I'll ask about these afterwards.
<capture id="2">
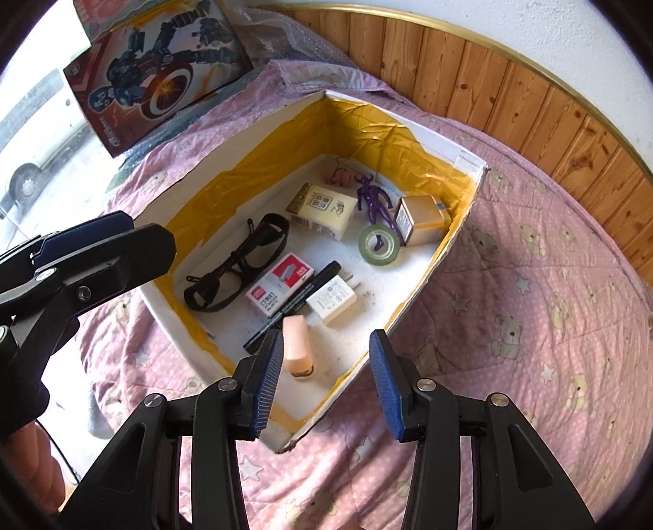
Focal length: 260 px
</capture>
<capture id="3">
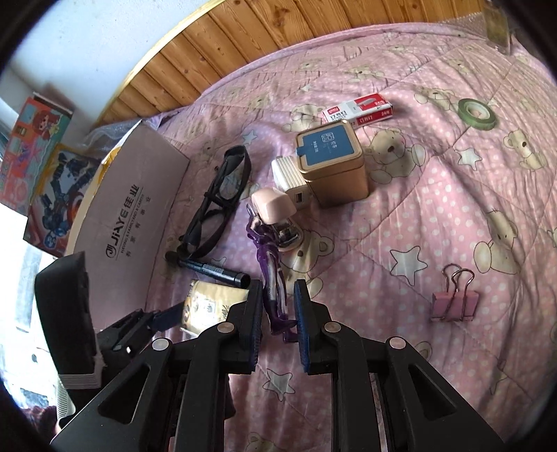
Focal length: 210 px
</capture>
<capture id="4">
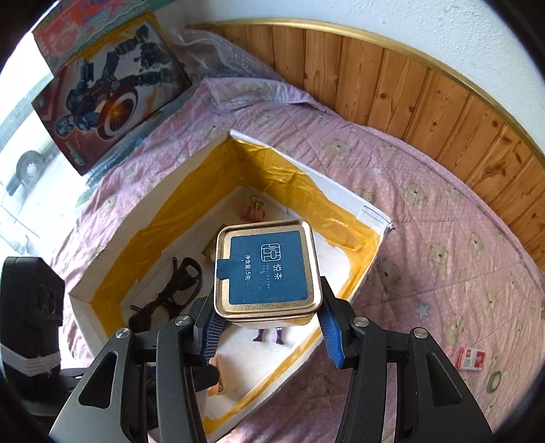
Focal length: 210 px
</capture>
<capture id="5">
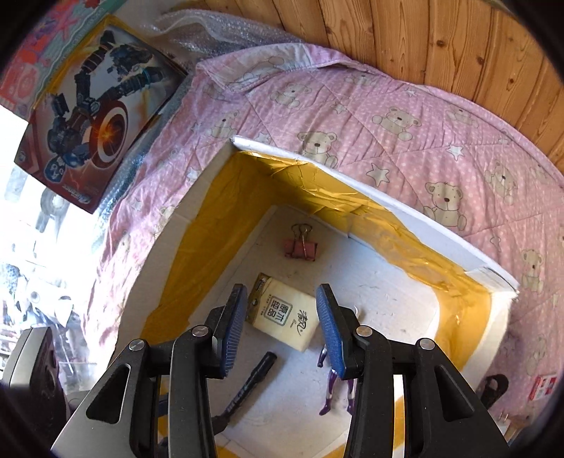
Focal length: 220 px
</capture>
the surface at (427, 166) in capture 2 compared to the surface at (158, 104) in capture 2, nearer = the surface at (427, 166) in capture 2
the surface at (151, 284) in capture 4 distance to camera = 11 inches
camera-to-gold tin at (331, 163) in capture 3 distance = 5 inches
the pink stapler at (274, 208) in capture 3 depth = 6 inches
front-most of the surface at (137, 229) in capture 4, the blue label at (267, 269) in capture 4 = the blue label at (267, 269) in capture 4
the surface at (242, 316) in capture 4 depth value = 3 inches
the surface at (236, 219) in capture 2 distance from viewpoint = 12 inches
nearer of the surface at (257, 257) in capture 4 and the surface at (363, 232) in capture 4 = the surface at (257, 257) in capture 4
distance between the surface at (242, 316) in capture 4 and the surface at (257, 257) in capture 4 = 1 inch
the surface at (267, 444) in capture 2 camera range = 4 inches
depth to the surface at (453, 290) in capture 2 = 11 inches
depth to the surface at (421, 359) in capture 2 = 9 inches
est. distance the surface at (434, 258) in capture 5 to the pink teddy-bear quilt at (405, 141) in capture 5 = 7 inches
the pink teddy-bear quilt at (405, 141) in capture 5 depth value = 9 inches
